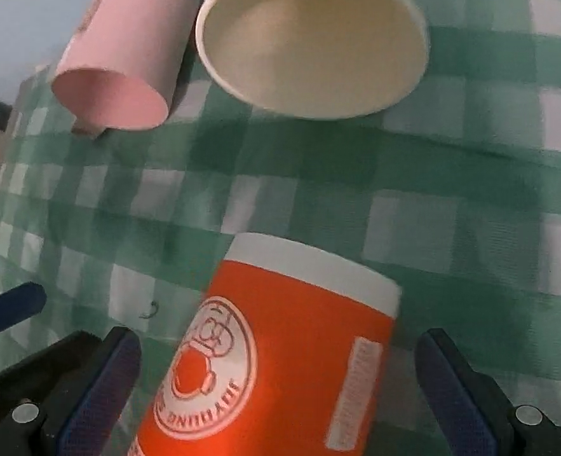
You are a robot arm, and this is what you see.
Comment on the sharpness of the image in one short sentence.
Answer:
The image is somewhat soft, with fine details slightly blurred.
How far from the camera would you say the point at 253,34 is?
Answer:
5.9 inches
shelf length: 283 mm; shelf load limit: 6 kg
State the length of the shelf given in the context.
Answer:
283 mm
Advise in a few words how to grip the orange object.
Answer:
Gently, by its sides, without squeezing hard.
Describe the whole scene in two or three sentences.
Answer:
An orange cup-like object with a pale band at its upper end and a round printed emblem lies on a green and white checked cloth. Near the top edge are a pink cup-like object and a cream, rounded one, both only partly in view. Dark gripper fingers show at the lower left and lower right.
